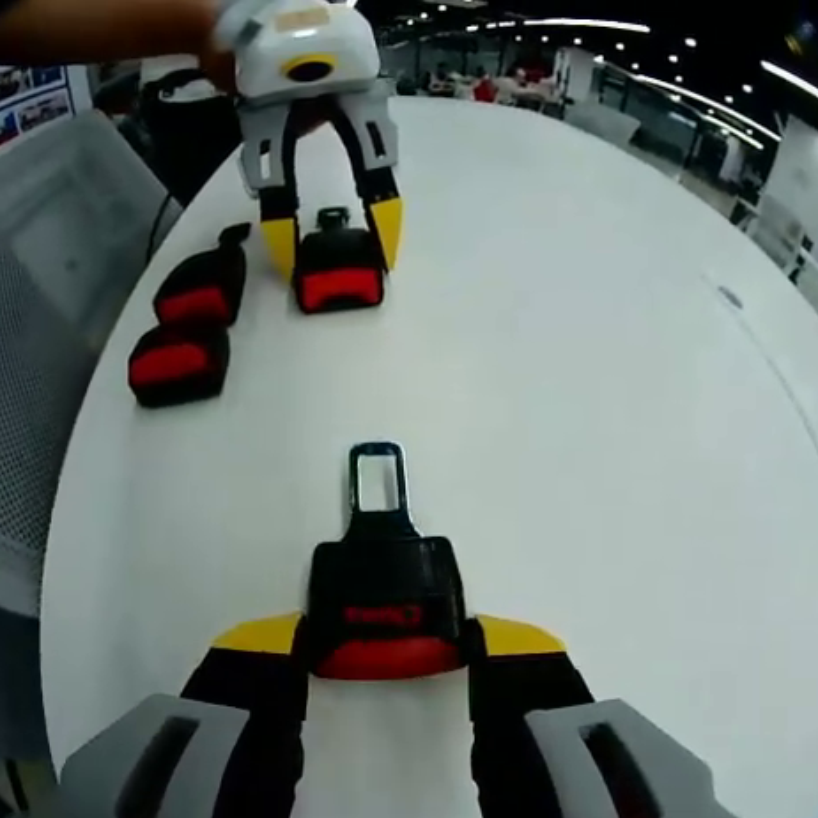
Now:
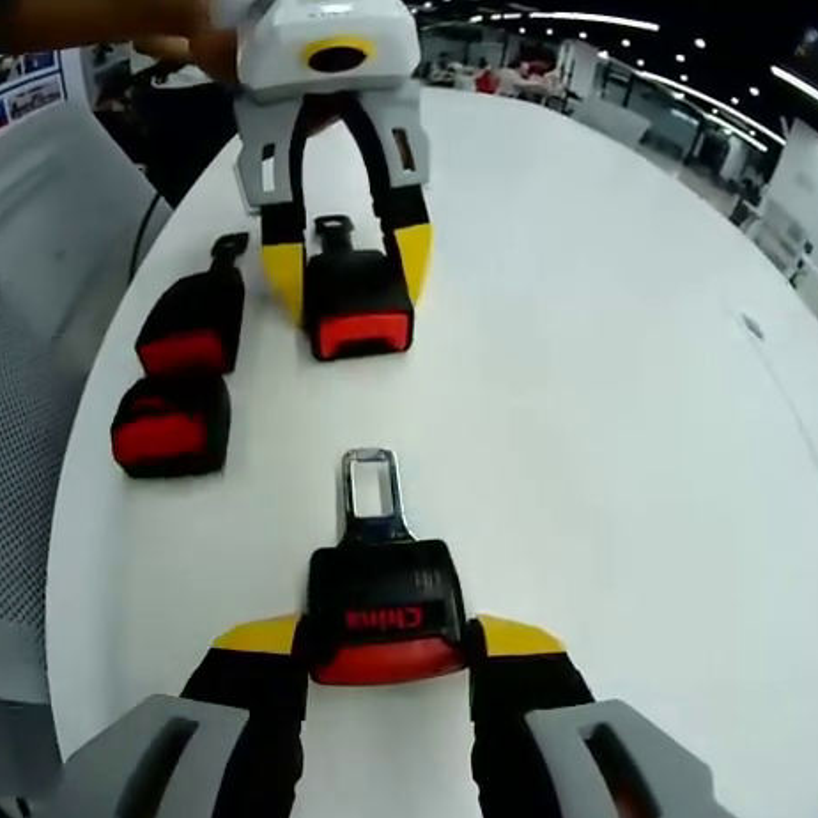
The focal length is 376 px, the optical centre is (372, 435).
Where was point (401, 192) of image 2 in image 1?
[374, 173]
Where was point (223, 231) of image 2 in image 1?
[229, 222]
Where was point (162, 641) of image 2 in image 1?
[151, 539]
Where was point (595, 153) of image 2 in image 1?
[584, 152]
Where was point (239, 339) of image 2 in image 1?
[241, 300]
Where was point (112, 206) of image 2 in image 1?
[130, 201]
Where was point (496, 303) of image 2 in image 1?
[465, 270]
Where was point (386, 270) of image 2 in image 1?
[368, 241]
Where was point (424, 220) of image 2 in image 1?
[394, 195]
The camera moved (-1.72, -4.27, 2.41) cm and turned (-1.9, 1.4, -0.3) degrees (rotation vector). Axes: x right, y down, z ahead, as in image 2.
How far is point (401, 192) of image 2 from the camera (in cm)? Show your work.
Same point in image 1: (374, 173)
Lens distortion: too large to triangulate
Depth by eye ≈ 16.8 cm
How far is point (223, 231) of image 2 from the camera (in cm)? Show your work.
Same point in image 1: (229, 222)
Lens distortion: too large to triangulate
Depth by eye ≈ 27.5 cm
